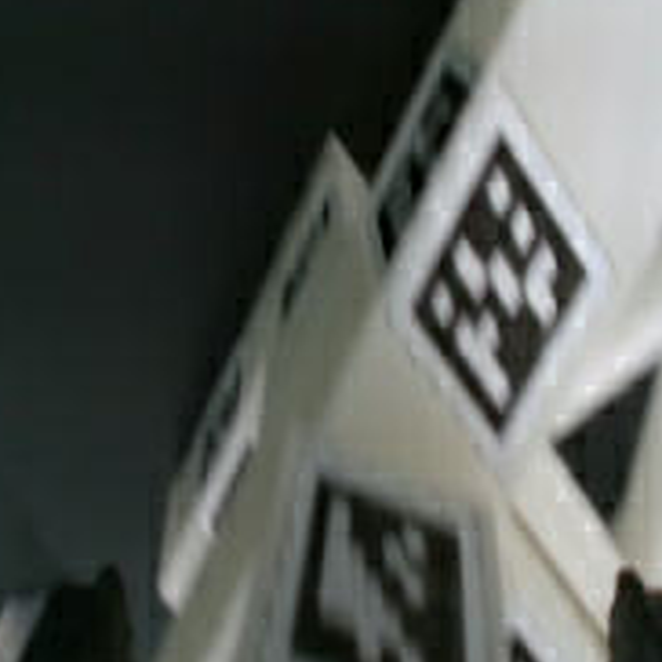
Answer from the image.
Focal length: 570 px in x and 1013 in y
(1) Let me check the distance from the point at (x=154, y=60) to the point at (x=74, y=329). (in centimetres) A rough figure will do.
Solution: roughly 6 cm
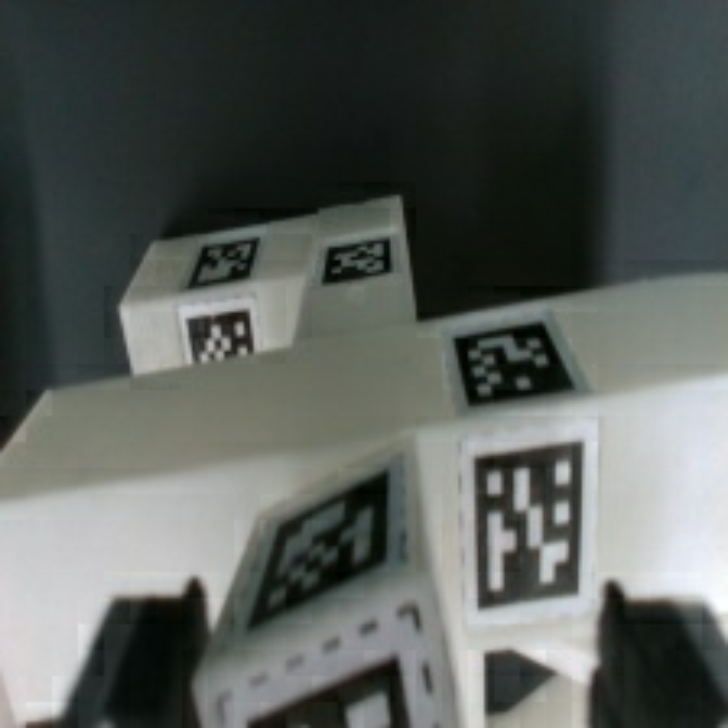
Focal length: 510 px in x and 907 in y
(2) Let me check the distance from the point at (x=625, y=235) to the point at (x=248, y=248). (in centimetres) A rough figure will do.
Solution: roughly 14 cm
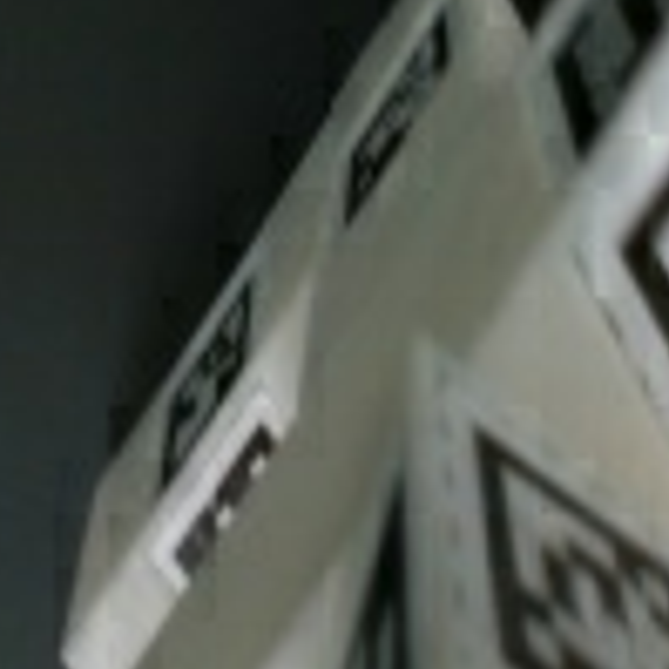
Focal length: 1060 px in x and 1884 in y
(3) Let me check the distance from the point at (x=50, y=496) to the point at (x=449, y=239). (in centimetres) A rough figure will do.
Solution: roughly 12 cm
